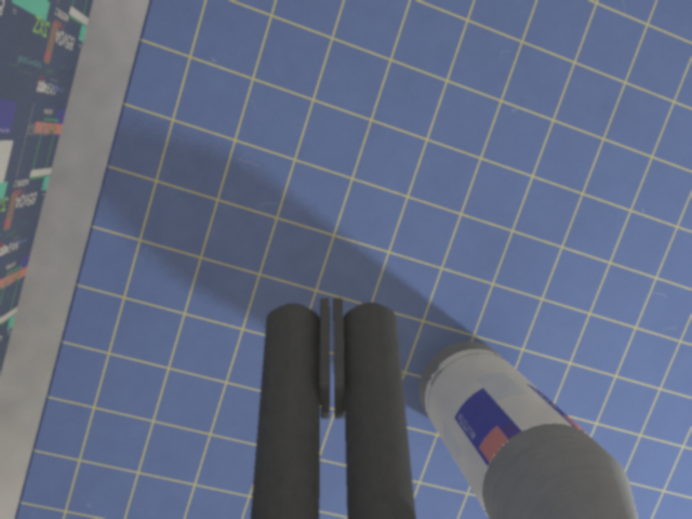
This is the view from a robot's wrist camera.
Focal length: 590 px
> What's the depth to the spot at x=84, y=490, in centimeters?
37.0 centimeters
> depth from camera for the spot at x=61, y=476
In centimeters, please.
36.7 centimeters
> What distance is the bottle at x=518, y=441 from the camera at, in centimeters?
26.6 centimeters
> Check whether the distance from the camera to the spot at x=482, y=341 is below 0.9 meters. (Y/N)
Y
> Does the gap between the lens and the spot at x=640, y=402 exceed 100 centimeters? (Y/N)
N
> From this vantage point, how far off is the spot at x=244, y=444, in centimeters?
37.9 centimeters
